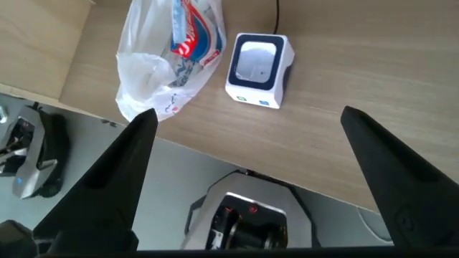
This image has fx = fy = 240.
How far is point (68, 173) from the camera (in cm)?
164.8
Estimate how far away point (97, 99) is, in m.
0.627
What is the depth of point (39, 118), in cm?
156.3
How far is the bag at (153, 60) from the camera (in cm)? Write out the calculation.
Real size ~ 21.2 cm
Edge pixels: (117, 60), (219, 60)
Size in the image = 219 - 117 = 102 px
Depth = focal length * real size / size in the image = 240 * 21.2 / 102 = 49.9 cm
